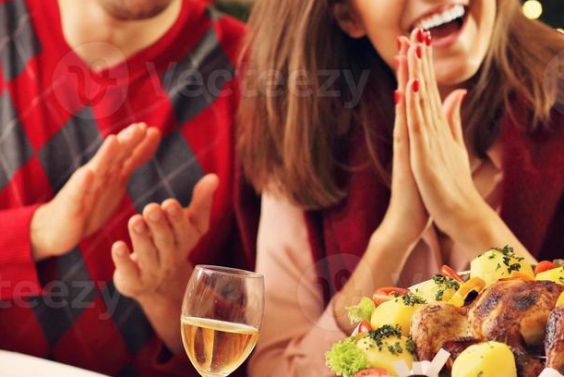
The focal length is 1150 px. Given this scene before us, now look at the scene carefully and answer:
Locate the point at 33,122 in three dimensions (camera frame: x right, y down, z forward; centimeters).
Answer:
(-47, -13, 226)

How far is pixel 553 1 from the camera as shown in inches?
127

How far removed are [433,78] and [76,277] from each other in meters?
0.77

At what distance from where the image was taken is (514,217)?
6.52 feet

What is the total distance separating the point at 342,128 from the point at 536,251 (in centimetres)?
42

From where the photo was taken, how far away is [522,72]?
209 centimetres

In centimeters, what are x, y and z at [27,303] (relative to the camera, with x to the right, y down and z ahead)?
(-46, 21, 217)

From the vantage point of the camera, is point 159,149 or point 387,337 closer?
point 387,337

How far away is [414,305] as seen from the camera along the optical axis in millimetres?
1197

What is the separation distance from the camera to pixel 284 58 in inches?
84.6

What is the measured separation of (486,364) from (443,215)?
806mm

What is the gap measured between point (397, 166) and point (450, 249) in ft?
0.66

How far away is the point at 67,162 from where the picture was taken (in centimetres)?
226

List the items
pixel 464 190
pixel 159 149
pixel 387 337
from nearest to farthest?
pixel 387 337 → pixel 464 190 → pixel 159 149

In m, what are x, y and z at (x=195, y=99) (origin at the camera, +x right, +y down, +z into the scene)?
(-0.17, -0.17, 2.26)

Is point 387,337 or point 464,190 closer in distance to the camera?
point 387,337

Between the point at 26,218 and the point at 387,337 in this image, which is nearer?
the point at 387,337

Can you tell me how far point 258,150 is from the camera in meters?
2.12

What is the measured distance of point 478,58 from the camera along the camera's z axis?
6.56ft

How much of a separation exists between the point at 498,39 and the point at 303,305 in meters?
0.60

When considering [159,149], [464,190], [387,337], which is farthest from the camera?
[159,149]

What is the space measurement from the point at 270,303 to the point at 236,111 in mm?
420

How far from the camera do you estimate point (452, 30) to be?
2003 millimetres
